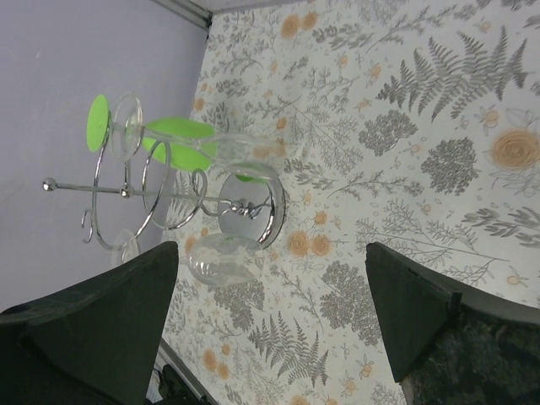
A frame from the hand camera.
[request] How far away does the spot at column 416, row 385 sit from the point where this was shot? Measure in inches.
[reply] 3.8 in
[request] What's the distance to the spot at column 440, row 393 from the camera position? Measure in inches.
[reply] 3.3 in
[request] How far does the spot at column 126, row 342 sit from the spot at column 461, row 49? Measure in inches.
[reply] 16.8 in
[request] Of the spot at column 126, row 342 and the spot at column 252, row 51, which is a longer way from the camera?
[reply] The spot at column 252, row 51
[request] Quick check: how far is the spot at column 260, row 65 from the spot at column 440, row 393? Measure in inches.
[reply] 23.1 in
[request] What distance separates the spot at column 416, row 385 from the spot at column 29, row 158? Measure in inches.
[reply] 28.4 in
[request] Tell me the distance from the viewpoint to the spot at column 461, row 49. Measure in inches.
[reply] 14.3 in
